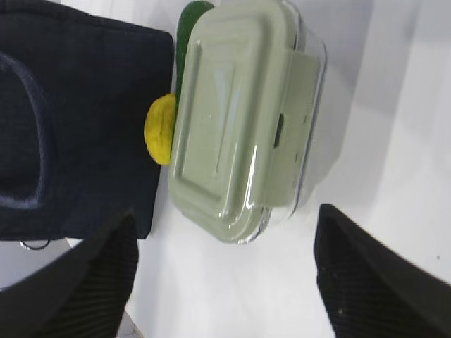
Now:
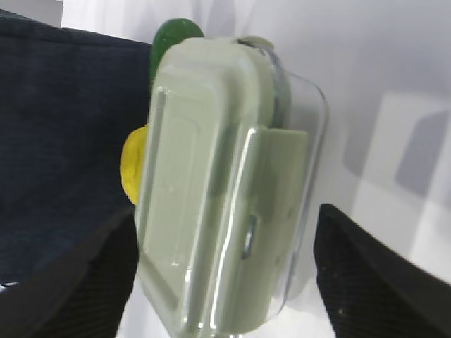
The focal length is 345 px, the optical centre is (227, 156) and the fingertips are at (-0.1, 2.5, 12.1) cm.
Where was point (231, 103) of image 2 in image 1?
[264, 35]
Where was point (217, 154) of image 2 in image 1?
[254, 74]
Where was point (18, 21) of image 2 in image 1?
[57, 4]
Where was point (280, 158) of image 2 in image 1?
[299, 73]
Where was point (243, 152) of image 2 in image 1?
[274, 69]
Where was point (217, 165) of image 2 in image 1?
[254, 82]
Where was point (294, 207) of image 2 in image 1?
[308, 115]
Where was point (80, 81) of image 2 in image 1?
[109, 58]
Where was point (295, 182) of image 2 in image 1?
[308, 96]
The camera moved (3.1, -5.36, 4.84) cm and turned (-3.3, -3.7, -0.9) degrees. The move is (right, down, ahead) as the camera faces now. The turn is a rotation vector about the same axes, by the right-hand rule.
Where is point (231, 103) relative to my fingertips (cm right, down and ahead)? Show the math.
Same point in image 1: (264, 35)
Lens distortion: small
Corrected for the turn = (264, 35) rotated by (3.3, 3.7, 0.9) degrees = (290, 12)
Shift in y = 12 - 103 = -91 px
Pixels from centre = 12 - 156 = -144 px
Depth = (focal length * move down - pixels from centre * move ahead) / shift = (345 * (-5.36) - (-144) * 4.84) / (-91) = (-1849.2 - (-696.96)) / (-91) = -1152.24 / (-91) = 12.7 cm
Right of the camera = (x - centre x) * depth / focal length = (231 - 227) * 12.7 / 345 = 0.1 cm
Down from the camera = (y - centre y) * depth / focal length = (103 - 156) * 12.7 / 345 = -2.0 cm
From the fingertips = (right, down, depth) - fingertips = (0.1, -2.0, 12.7) - (-0.1, 2.5, 12.1) = (0.2, -4.5, 0.6) cm
Between the fingers? no
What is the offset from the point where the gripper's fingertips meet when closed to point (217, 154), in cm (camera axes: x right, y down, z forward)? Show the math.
Same point in image 1: (254, 74)
Lens distortion: small
Corrected for the turn = (254, 74) rotated by (3.3, 3.7, 0.9) degrees = (279, 53)
Shift in y = 53 - 154 = -101 px
Pixels from centre = 53 - 156 = -103 px
Depth = (focal length * move down - pixels from centre * move ahead) / shift = (345 * (-5.36) - (-103) * 4.84) / (-101) = (-1849.2 - (-498.52)) / (-101) = -1350.68 / (-101) = 13.4 cm
Right of the camera = (x - centre x) * depth / focal length = (217 - 227) * 13.4 / 345 = -0.4 cm
Down from the camera = (y - centre y) * depth / focal length = (154 - 156) * 13.4 / 345 = -0.1 cm
From the fingertips = (right, down, depth) - fingertips = (-0.4, -0.1, 13.4) - (-0.1, 2.5, 12.1) = (-0.3, -2.6, 1.3) cm
Between the fingers? no
